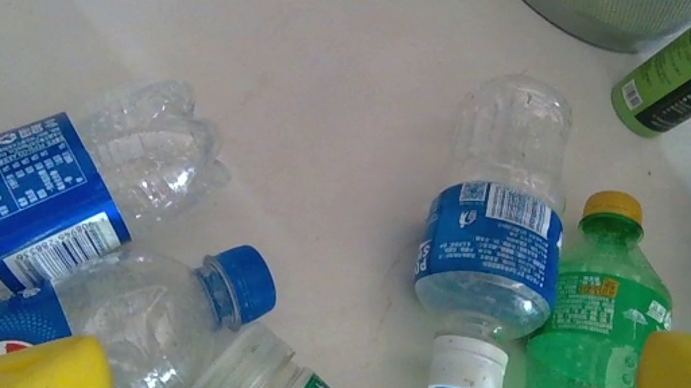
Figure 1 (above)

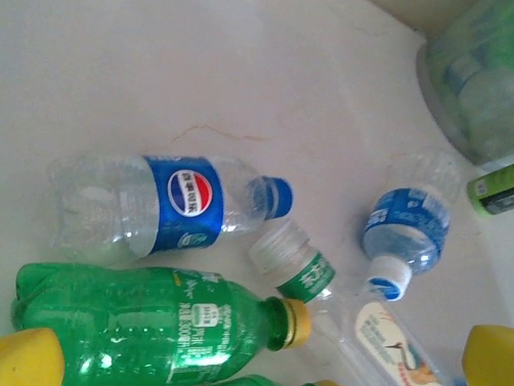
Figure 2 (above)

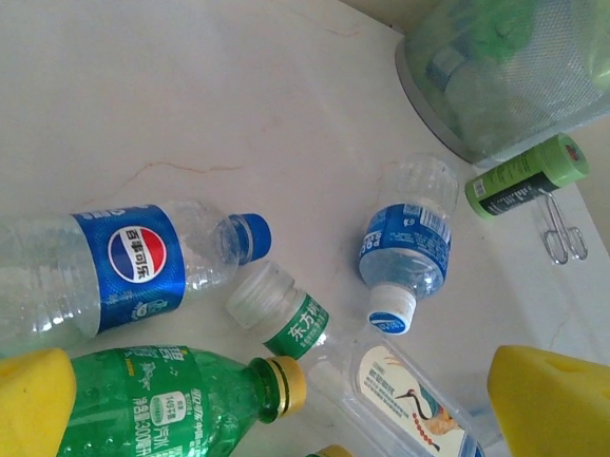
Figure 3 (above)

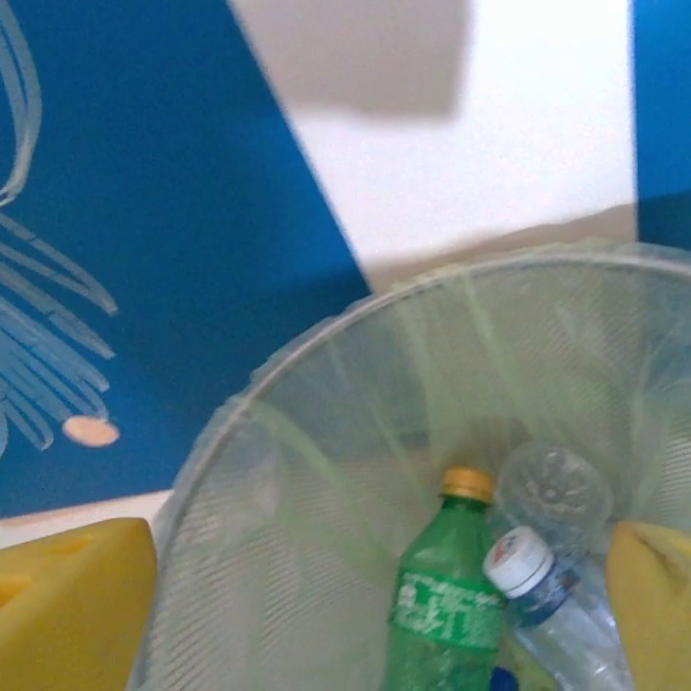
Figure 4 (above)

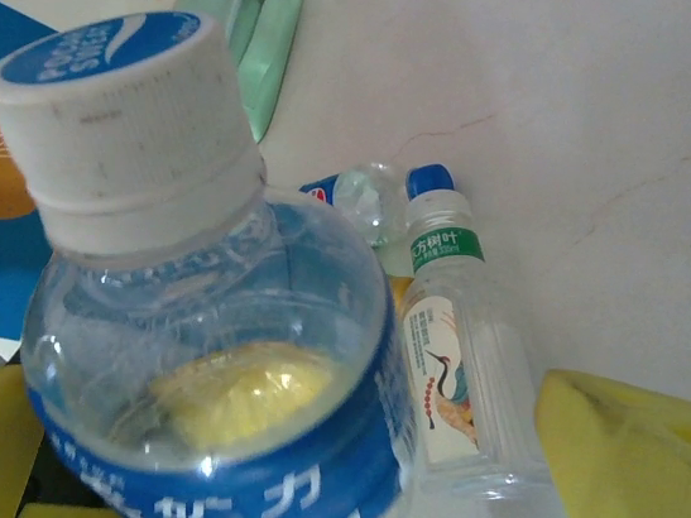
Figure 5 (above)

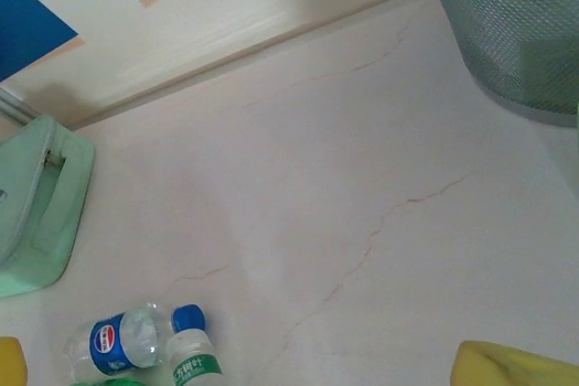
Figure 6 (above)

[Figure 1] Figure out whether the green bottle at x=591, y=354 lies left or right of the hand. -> Right
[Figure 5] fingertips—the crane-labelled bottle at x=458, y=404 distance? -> About 158 millimeters
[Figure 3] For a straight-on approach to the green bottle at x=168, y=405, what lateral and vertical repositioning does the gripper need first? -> Left 43 millimeters / down 65 millimeters
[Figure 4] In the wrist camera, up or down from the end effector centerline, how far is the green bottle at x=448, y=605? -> Down 177 millimeters
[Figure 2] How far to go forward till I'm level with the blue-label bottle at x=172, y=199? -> About 122 millimeters
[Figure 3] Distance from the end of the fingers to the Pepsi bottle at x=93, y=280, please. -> About 109 millimeters
